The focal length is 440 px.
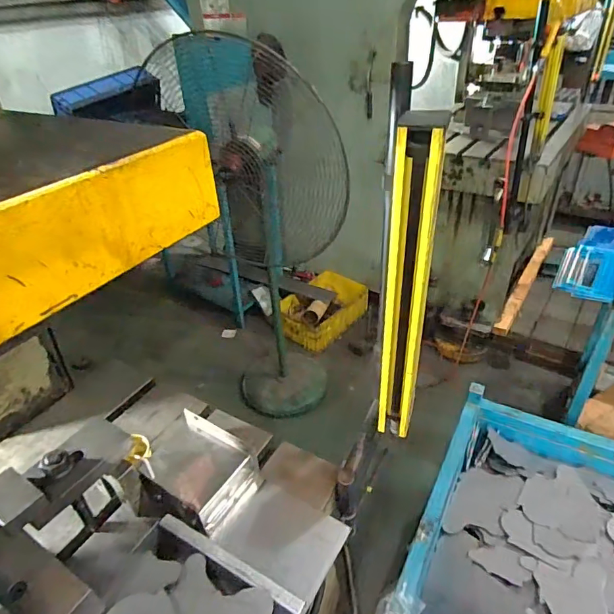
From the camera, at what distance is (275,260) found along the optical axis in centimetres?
267.6

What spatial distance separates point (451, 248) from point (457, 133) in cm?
57.0

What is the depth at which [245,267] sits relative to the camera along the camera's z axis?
2.693m

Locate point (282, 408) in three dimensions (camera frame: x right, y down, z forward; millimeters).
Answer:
(-123, 504, 2215)

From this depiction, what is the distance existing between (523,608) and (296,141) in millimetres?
2260

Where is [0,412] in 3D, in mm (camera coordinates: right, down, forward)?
(-580, 199, 842)

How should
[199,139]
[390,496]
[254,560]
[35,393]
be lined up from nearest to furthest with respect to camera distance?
[199,139]
[254,560]
[35,393]
[390,496]

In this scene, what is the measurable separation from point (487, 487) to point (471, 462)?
100 millimetres

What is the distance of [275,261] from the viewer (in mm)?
2642

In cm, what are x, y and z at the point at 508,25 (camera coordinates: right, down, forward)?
(85.2, -118.8, 187.4)

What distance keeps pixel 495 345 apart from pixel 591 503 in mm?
1214

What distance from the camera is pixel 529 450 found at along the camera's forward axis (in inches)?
50.58

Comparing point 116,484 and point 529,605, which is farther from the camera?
point 529,605

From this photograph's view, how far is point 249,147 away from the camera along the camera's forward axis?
4.547 feet

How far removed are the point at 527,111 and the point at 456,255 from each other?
2.717ft

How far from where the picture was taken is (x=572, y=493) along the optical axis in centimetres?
115.2

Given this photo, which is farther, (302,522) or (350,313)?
(350,313)

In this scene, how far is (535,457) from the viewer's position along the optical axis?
1257 millimetres

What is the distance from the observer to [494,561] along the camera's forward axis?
3.434 ft

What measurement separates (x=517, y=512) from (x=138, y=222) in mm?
1184

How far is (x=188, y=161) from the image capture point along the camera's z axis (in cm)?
36.6

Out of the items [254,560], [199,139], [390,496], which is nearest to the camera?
[199,139]

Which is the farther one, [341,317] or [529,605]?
[341,317]
